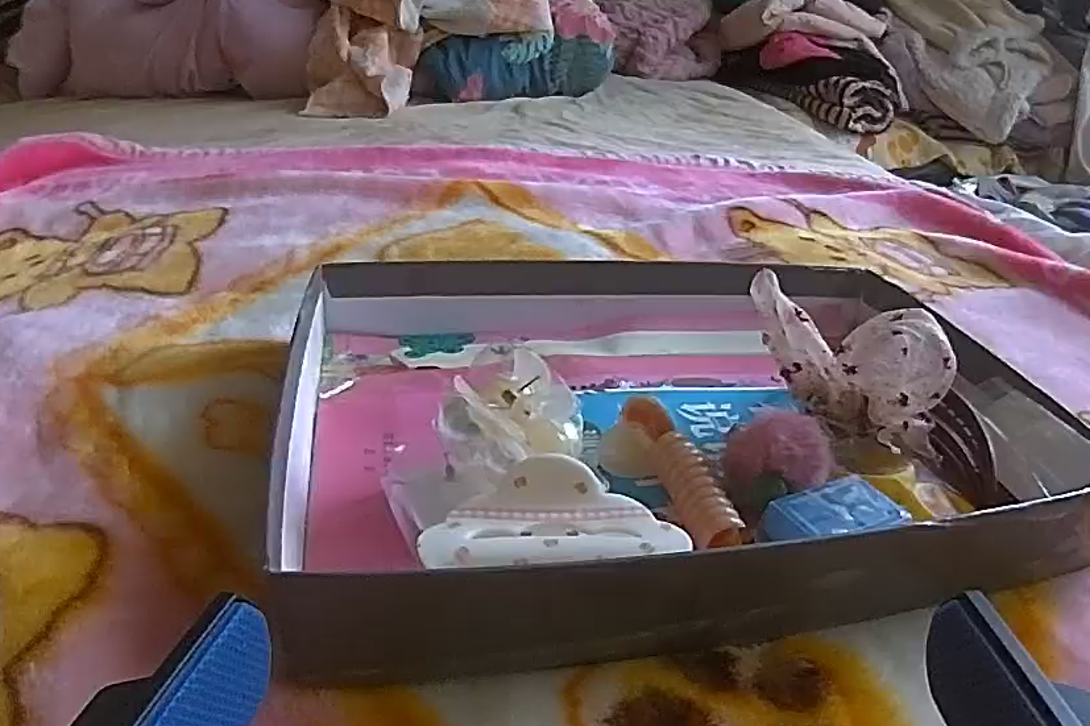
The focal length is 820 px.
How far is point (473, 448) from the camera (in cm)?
26.1
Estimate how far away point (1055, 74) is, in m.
1.60
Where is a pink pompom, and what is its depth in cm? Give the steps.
Pixel: (780, 449)
Opposite edges: (725, 478), (826, 430)
Span in pixels = √((826 − 725)² + (478 − 430)²) = 112 px
Physical span ≈ 3.9 cm
Distance = focal length × physical span ÷ span in pixels = 820 × 3.9 ÷ 112 = 28.6 cm
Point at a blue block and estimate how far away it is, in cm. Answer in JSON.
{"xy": [840, 509], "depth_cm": 25.1}
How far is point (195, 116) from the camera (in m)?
1.02
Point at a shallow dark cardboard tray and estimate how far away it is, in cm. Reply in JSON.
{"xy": [342, 627], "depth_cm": 18.9}
